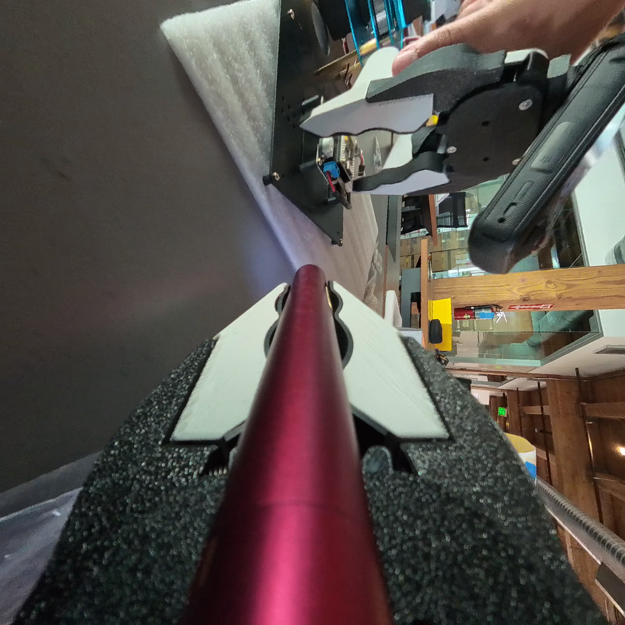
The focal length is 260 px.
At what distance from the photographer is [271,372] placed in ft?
0.22

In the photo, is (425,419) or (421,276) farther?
(421,276)

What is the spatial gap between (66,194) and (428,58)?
0.19 meters

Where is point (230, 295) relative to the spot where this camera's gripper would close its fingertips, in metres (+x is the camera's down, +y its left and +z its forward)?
(0.005, 0.049, 0.008)

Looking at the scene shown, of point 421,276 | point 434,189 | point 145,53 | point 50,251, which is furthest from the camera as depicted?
point 421,276

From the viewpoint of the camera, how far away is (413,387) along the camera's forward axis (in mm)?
75

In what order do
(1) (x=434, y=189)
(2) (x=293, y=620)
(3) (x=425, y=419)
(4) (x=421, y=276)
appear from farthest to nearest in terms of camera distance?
(4) (x=421, y=276) → (1) (x=434, y=189) → (3) (x=425, y=419) → (2) (x=293, y=620)

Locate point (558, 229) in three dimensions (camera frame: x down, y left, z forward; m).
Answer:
(-1.232, -3.649, 3.885)

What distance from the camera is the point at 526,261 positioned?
3996mm

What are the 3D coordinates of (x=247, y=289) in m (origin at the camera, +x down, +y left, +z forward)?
(-0.015, 0.043, 0.174)

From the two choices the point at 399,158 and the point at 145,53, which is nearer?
the point at 145,53

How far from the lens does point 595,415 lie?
15.417 feet

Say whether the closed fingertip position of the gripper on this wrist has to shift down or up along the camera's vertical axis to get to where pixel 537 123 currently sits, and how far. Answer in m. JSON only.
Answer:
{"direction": "up", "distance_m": 0.093}

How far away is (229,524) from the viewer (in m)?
0.04

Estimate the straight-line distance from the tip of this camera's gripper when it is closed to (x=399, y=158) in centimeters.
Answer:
16.8

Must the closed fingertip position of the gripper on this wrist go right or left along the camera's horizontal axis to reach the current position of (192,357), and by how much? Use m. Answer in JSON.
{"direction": "left", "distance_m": 0.039}

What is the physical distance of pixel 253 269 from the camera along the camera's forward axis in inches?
7.08

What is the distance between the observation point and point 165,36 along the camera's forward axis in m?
0.13

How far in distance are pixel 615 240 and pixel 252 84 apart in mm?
4935

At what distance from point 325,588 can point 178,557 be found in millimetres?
24

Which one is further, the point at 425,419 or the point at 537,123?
the point at 537,123

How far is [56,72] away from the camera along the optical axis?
3.56 inches

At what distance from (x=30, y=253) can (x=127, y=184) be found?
0.148 feet

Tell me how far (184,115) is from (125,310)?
104 mm

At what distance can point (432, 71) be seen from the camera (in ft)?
0.47

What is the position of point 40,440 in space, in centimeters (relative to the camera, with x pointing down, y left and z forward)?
(4.1, 8.8, 8.5)

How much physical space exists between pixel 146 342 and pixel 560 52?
0.946 ft
